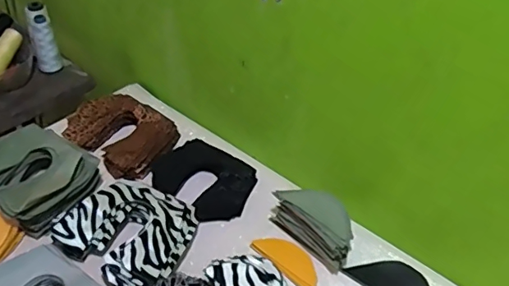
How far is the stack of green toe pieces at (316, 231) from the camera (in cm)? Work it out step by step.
Endpoints: (272, 192), (347, 256)
Actual size ≈ 14.1 cm
Size in the image = √((347 − 272)² + (256 − 192)²) = 99 px
Focal length ≈ 510 px
Distance from the camera = focal length × actual size ÷ size in the image = 510 × 14.1 ÷ 99 = 72.6 cm
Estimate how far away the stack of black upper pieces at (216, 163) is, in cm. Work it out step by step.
Endpoints: (155, 163), (243, 209)
Actual size ≈ 16.0 cm
Size in the image = √((243 − 155)² + (209 − 163)²) = 99 px
Distance from the camera = focal length × actual size ÷ size in the image = 510 × 16.0 ÷ 99 = 82.4 cm
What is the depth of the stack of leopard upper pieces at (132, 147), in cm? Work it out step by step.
Endpoints: (84, 102), (154, 161)
Actual size ≈ 15.7 cm
Size in the image = √((154 − 84)² + (161 − 102)²) = 92 px
Distance from the camera = focal length × actual size ÷ size in the image = 510 × 15.7 ÷ 92 = 87.0 cm
